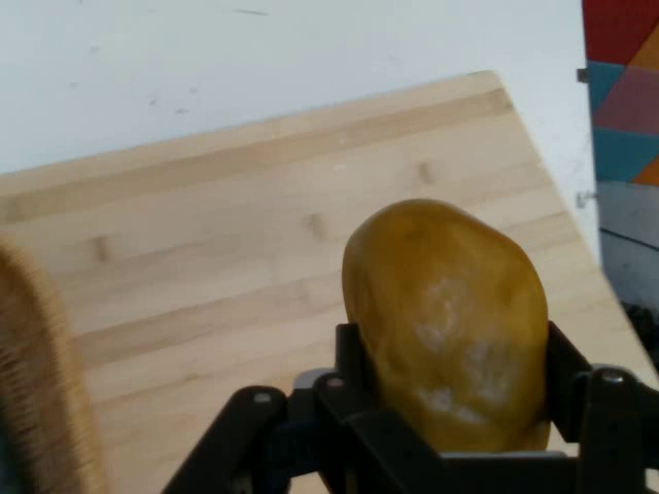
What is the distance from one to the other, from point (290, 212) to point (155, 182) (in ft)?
0.344

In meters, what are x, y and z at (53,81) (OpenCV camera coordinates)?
(-0.229, -0.137, 0.521)

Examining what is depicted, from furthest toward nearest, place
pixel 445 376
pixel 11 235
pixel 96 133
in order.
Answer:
pixel 96 133 > pixel 11 235 > pixel 445 376

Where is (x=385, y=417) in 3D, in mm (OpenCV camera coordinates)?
(10, 32, 115)

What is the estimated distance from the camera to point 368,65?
0.548 meters

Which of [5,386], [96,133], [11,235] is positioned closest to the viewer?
[5,386]

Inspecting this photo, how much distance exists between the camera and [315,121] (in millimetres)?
501

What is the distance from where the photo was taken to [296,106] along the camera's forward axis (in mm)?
527

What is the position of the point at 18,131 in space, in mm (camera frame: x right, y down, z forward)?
(-248, -92, 500)

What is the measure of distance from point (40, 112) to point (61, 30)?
3.36 inches

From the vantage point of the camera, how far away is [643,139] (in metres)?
1.068

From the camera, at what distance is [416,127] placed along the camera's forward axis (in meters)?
0.503

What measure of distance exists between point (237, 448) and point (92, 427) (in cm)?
25.2

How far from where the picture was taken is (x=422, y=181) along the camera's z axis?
483mm

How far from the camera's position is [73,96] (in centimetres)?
51.7

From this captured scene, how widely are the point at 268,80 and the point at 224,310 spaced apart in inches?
8.43

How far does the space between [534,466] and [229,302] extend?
0.344 m

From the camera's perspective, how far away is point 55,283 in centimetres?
43.6

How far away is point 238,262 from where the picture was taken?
0.448 metres

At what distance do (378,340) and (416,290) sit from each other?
0.016 metres

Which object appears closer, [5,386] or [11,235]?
[5,386]

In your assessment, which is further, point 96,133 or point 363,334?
point 96,133

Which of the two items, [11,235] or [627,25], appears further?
[627,25]
